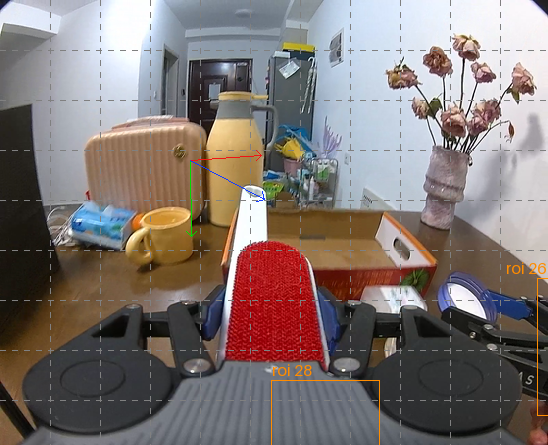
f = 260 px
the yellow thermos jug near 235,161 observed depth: 551 mm
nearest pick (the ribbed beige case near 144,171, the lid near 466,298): The lid
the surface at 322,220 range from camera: 548 mm
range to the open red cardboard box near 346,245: 542 mm
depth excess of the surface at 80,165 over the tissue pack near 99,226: 1927 mm
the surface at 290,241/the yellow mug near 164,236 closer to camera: The yellow mug near 164,236
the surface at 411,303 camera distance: 305 mm
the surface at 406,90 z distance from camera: 1080 mm
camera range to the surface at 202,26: 3335 mm
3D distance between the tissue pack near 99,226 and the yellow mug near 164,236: 169 mm
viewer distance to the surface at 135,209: 557 mm
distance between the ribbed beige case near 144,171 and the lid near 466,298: 615 mm
